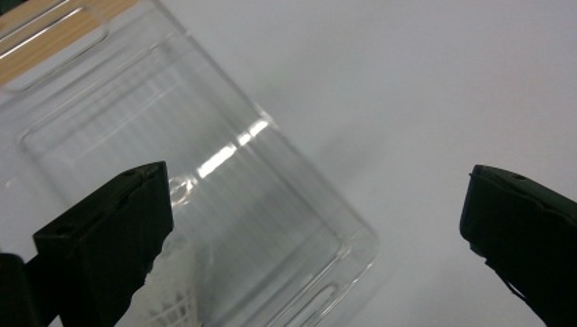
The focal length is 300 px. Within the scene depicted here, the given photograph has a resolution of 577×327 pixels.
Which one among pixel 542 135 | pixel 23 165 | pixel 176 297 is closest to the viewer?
pixel 176 297

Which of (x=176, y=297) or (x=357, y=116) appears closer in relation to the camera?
(x=176, y=297)

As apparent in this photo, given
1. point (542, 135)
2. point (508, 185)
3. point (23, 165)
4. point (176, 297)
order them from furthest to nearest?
point (542, 135) > point (23, 165) > point (176, 297) > point (508, 185)

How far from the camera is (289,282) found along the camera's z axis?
0.729ft

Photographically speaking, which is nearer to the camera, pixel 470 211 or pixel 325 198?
pixel 470 211

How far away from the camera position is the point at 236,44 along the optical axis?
276mm

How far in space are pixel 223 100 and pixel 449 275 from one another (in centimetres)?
23.4

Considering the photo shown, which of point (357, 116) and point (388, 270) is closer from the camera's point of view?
point (388, 270)

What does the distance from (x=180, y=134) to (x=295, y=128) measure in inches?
3.88

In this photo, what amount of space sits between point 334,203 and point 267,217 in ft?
0.18

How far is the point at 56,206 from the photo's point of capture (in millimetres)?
232

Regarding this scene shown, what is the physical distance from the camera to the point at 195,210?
0.768 feet

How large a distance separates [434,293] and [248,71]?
240mm

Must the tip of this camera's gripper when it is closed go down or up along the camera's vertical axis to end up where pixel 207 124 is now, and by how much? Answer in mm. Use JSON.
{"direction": "up", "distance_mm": 41}

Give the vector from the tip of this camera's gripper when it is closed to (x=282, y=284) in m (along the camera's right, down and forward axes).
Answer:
(-0.014, 0.083, 0.108)

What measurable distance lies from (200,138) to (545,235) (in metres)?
0.23

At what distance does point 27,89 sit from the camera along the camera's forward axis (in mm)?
257

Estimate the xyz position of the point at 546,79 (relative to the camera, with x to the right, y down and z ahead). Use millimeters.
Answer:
(244, -80, 277)

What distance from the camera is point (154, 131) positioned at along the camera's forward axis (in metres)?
0.25

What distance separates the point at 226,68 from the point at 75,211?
0.23 meters

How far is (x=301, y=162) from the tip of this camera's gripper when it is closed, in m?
0.13

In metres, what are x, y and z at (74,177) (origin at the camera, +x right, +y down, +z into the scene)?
(-0.175, 0.011, 0.238)

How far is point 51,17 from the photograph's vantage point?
0.28m

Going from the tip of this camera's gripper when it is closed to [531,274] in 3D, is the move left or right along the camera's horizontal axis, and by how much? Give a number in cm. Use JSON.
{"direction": "right", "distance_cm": 4.6}

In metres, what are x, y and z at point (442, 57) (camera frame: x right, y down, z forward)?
(0.147, -0.101, 0.280)

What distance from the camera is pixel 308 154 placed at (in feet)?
0.82

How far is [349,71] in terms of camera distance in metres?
0.27
